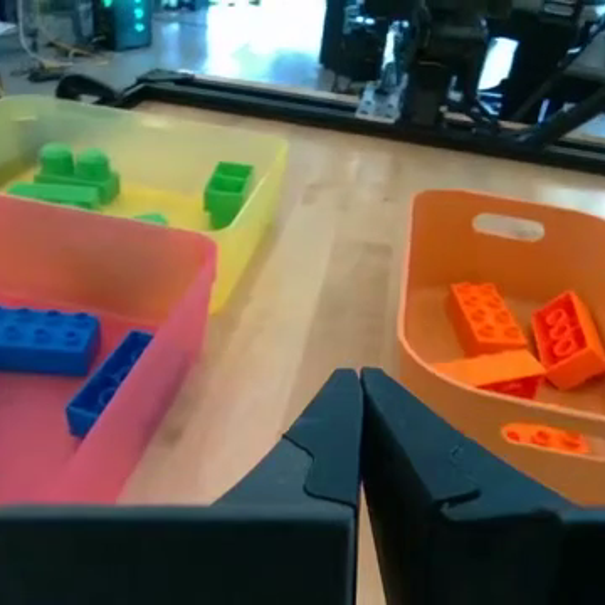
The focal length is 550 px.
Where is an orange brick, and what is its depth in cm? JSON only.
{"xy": [506, 372], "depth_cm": 28.4}
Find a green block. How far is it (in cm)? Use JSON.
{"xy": [64, 170], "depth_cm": 45.0}
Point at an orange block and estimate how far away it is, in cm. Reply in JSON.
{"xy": [573, 353], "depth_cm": 31.5}
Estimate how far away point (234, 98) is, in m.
0.70
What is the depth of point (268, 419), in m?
0.29
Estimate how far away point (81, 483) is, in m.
0.19
